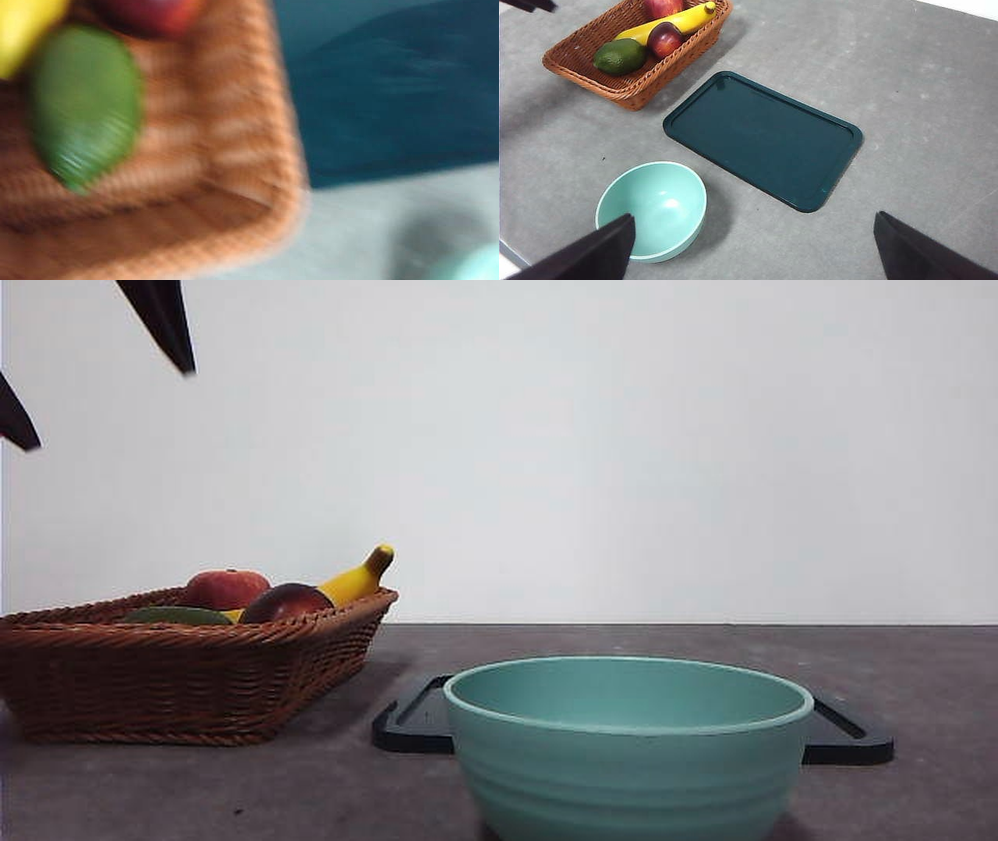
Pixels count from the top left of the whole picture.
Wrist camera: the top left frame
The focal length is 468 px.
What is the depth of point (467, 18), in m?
0.395
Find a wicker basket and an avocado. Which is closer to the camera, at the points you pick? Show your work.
Wicker basket: at (278, 206), depth ≈ 25.6 cm
Avocado: at (86, 105), depth ≈ 23.0 cm
Compare the depths: 23.0 < 25.6
Answer: avocado
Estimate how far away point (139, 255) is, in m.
0.232
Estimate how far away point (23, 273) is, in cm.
22.0
